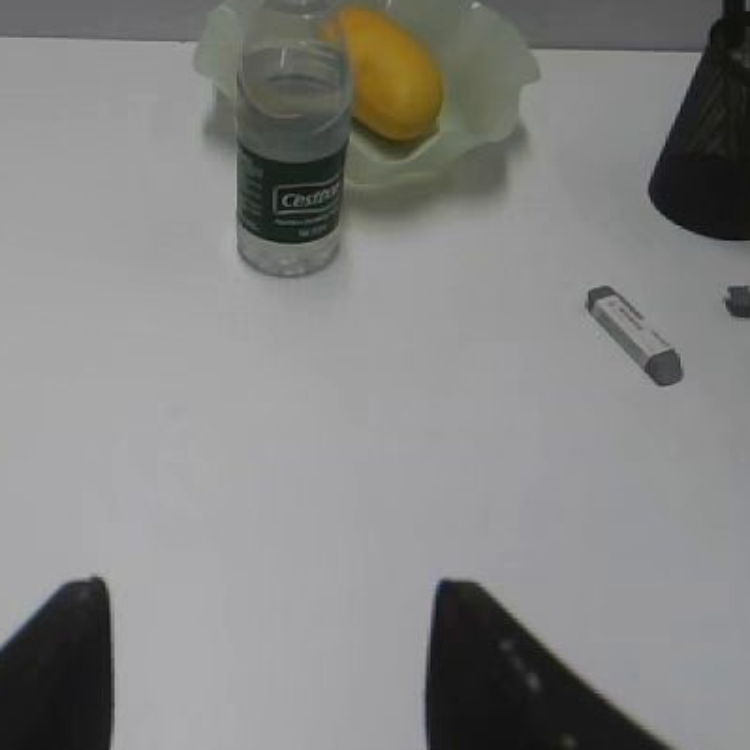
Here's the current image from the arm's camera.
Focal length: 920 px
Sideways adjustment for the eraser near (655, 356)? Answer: 201 millimeters to the right, more or less.
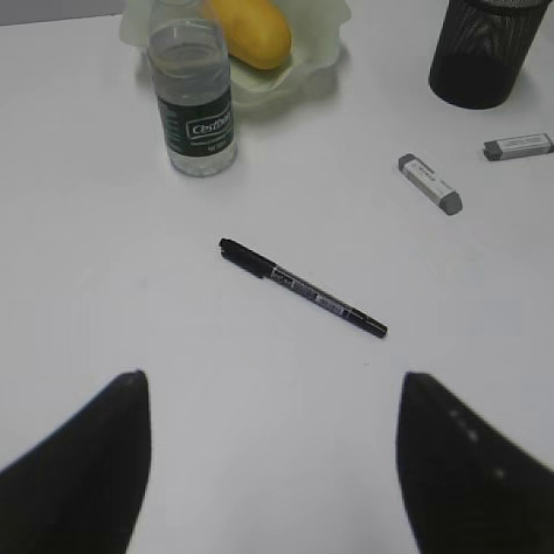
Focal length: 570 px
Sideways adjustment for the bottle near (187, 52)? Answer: 54 millimeters to the left, more or less.
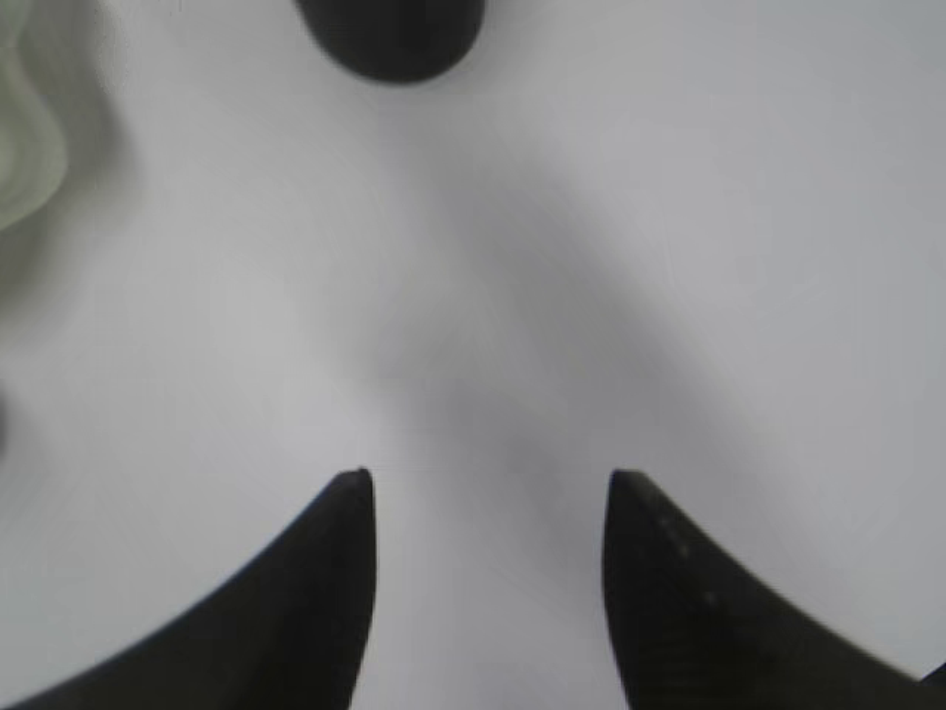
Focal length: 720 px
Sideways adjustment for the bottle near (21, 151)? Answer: 158 millimeters to the left, more or less.
